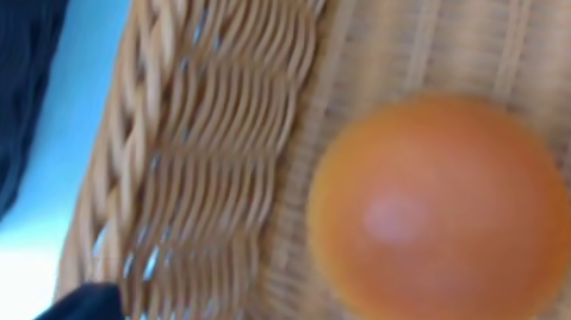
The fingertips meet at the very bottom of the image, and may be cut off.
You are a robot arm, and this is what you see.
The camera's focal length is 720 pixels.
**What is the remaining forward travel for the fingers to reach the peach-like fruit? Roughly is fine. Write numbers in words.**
five centimetres

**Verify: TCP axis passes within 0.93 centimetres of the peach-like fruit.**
nope

